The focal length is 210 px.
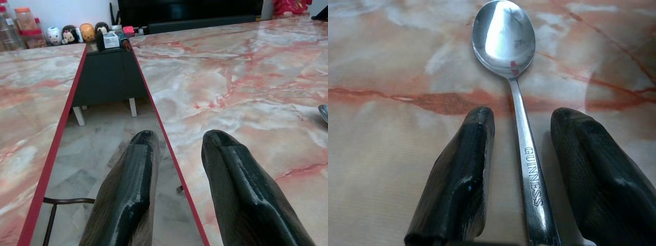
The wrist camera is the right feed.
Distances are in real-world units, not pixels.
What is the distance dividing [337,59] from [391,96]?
0.062 m

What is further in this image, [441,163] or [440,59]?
[440,59]

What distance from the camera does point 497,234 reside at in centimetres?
8.5

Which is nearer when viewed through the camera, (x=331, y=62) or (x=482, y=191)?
(x=482, y=191)

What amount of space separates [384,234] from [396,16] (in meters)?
0.166

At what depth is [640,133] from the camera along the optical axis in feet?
0.344

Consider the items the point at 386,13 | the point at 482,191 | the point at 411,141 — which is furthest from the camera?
the point at 386,13

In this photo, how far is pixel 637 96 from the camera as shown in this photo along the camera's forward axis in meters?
0.117

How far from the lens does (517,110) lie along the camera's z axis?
113mm

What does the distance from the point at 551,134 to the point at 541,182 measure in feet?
0.082

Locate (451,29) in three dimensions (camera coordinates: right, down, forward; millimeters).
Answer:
(-31, -70, 159)

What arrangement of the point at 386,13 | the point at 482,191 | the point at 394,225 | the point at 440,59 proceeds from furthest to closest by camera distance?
the point at 386,13
the point at 440,59
the point at 394,225
the point at 482,191

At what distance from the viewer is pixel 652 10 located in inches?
6.16

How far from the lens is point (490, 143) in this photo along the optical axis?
9.1 centimetres

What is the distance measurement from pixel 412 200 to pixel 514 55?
9.6cm

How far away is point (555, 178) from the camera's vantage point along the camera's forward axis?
94mm

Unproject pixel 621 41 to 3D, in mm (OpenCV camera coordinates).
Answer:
(90, -55, 141)

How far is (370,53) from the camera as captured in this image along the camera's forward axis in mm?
151

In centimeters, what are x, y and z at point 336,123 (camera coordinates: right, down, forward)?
(-9.1, 0.2, 12.0)

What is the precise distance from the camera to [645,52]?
0.134 m

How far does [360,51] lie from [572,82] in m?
0.153

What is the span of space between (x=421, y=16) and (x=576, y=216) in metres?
0.180

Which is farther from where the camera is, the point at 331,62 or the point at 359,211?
the point at 331,62
